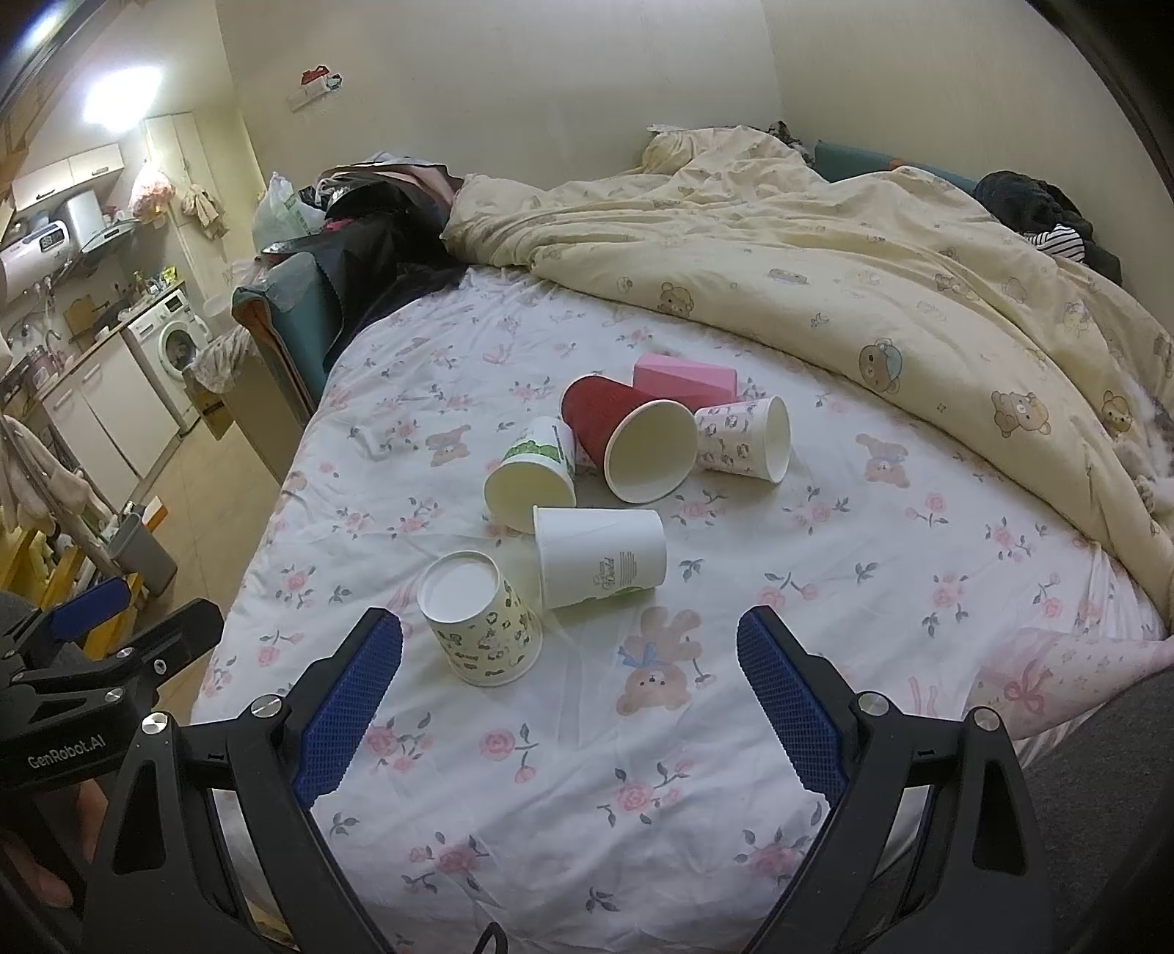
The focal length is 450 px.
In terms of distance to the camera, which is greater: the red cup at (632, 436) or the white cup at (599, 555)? red cup
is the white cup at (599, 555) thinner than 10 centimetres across Yes.
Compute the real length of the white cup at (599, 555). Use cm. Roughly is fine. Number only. 8
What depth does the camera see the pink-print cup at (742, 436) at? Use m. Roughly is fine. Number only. 0.33
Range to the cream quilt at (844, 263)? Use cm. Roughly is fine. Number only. 50
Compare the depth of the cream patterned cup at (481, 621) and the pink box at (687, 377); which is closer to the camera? cream patterned cup
